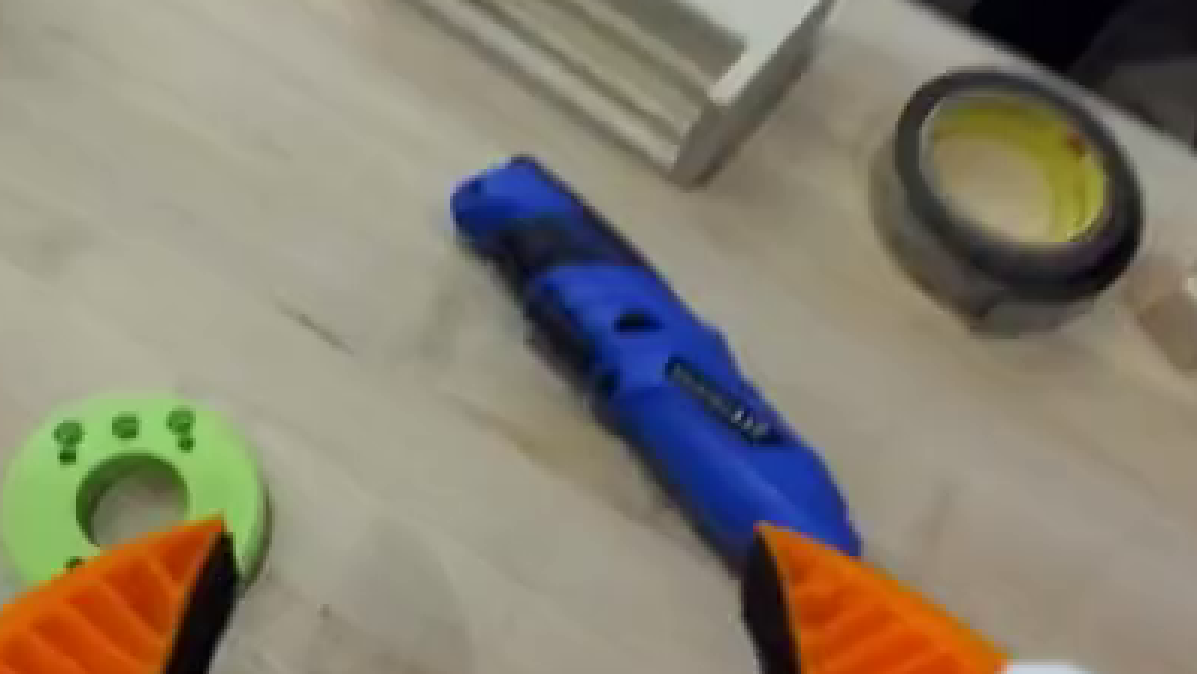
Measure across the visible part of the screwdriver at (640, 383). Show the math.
True span ≈ 5.2 cm
Endpoints: (600, 416), (710, 327)
Span in the image = sqrt((710 - 600)^2 + (416 - 327)^2) = 141 px
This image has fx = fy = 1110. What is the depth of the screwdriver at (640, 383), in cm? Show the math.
Depth = focal length * true span / span in the image = 1110 * 5.2 / 141 = 40.9 cm
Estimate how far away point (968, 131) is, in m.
0.49
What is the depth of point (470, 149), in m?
0.47
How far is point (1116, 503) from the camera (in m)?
0.44
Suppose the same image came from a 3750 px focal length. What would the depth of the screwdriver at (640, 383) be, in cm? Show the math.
Depth = focal length * true span / span in the image = 3750 * 5.2 / 141 = 138.3 cm
